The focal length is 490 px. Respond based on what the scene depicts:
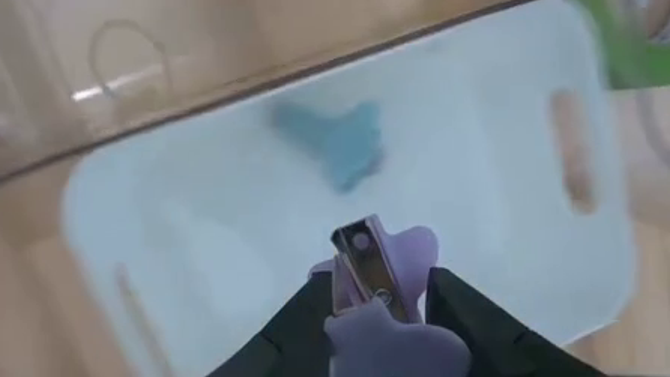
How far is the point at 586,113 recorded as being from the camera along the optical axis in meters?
0.290

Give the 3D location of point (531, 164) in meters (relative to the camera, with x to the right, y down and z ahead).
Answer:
(0.112, -0.013, 0.279)

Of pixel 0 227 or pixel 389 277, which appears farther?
pixel 0 227

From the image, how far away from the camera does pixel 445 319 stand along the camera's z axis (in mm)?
82

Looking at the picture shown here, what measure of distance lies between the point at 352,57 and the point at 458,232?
0.365 ft

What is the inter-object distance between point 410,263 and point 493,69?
0.193 meters

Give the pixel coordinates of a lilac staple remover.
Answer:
[382, 304]

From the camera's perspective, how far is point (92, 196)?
8.76 inches

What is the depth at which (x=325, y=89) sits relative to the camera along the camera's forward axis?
0.243 metres

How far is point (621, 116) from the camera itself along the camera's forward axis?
0.310 metres

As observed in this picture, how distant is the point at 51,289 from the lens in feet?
0.742

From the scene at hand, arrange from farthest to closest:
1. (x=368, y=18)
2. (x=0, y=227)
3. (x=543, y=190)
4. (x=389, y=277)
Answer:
(x=543, y=190), (x=368, y=18), (x=0, y=227), (x=389, y=277)

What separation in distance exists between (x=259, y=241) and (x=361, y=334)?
17.1 cm

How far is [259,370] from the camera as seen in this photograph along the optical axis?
62mm

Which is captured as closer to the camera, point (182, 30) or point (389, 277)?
point (389, 277)

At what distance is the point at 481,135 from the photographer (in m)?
0.267

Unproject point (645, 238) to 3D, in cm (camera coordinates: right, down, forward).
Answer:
(21.2, 3.4, 33.2)

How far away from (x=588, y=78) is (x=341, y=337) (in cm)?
26.5

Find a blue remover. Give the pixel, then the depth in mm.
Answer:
(334, 144), 247 mm
